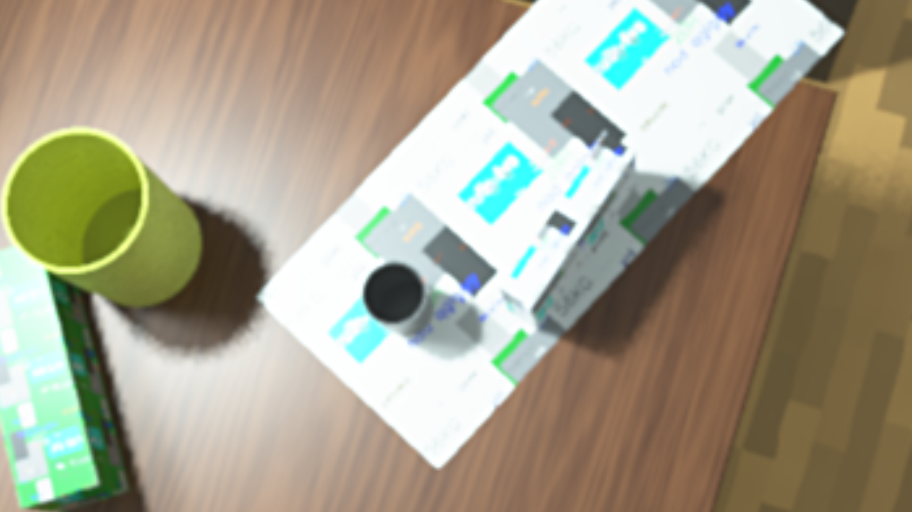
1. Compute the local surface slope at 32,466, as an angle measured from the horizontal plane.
Around 0°
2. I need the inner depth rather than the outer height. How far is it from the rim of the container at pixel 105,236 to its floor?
Around 5.6 inches
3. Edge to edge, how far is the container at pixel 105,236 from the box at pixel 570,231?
Around 10.6 inches
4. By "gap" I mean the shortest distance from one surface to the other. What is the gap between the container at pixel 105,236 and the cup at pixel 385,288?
Around 6.2 inches
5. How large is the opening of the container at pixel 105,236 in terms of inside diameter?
Around 4.3 inches
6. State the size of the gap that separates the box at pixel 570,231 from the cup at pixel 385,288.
Around 2.3 inches
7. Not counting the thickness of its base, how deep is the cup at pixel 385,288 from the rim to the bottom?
Around 2.4 inches
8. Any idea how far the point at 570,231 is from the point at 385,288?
Around 7.1 inches
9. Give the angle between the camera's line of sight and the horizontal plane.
Around 74°
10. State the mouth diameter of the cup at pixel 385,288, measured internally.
Around 2.0 inches
